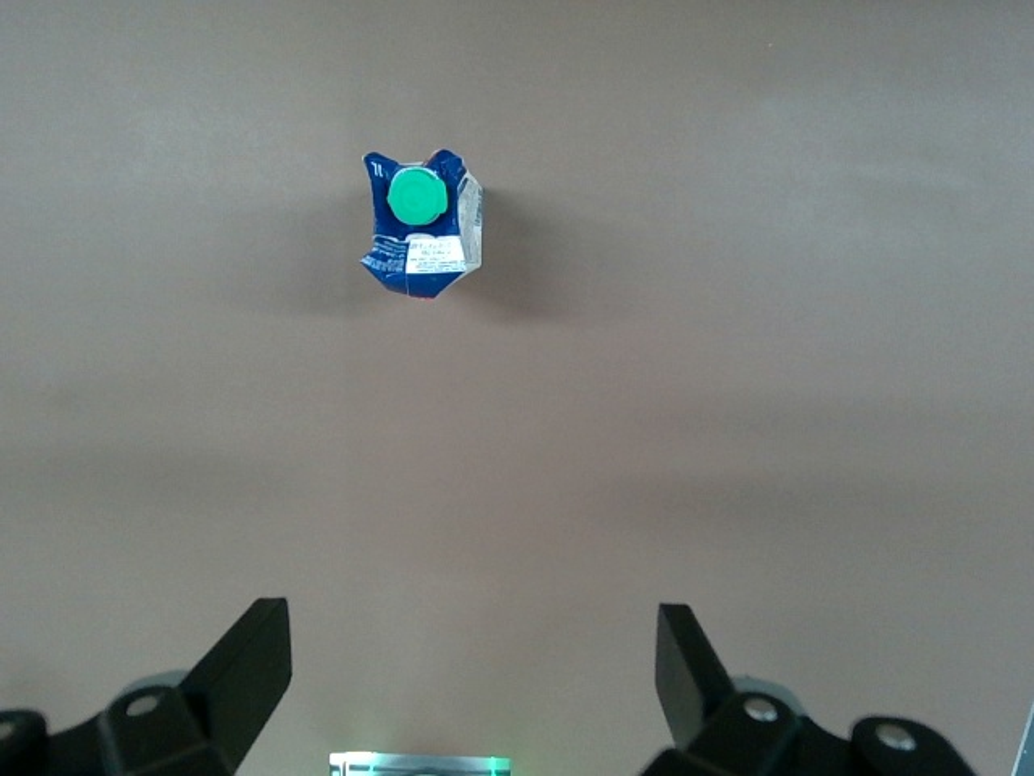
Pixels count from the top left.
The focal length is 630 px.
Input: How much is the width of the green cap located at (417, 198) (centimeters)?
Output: 3.4 centimeters.
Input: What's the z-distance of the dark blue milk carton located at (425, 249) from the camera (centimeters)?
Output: 37.0 centimeters.
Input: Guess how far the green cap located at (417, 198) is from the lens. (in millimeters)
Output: 361 millimeters.
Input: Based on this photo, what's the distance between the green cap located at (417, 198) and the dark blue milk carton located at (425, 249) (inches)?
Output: 1.2 inches.
